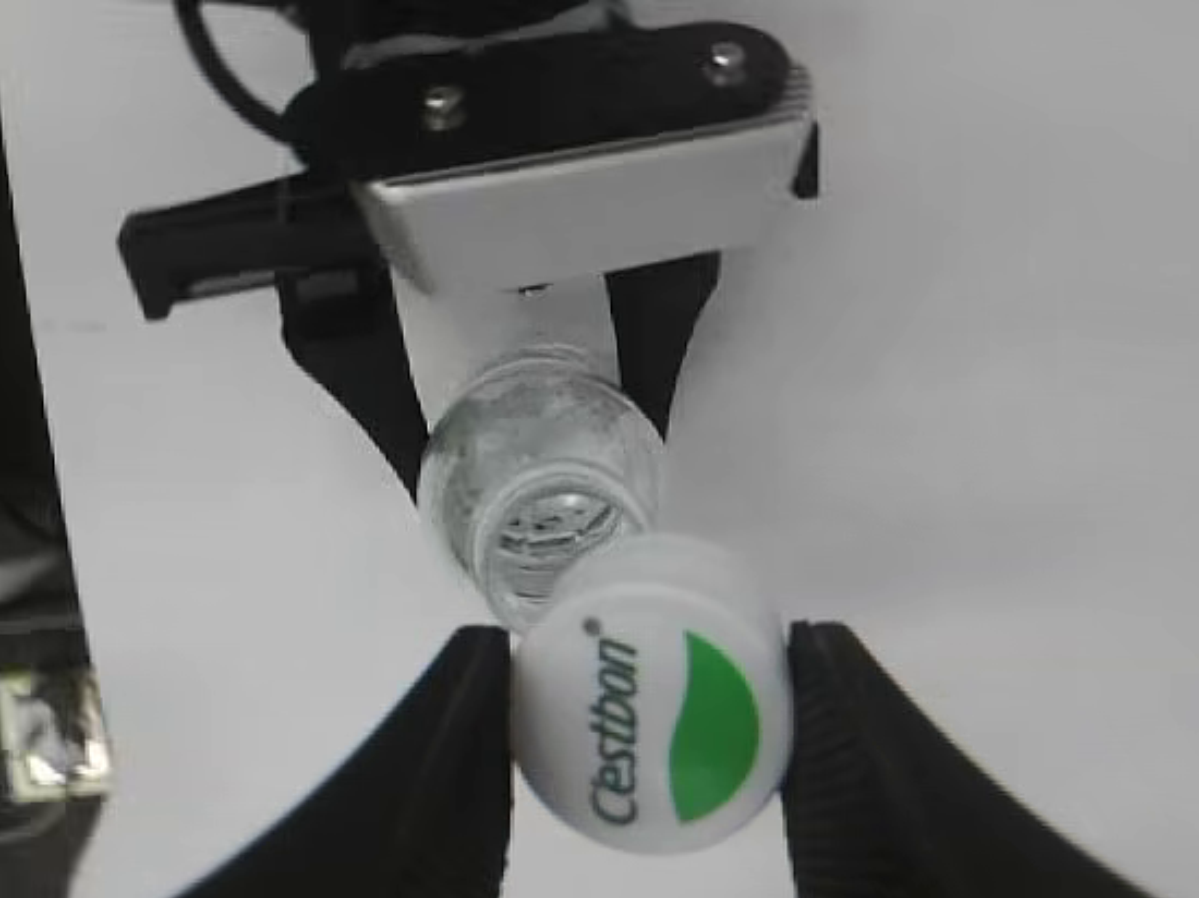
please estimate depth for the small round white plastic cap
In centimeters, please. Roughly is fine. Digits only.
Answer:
11
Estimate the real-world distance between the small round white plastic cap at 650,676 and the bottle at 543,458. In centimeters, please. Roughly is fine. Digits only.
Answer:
12
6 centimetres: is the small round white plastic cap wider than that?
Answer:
no
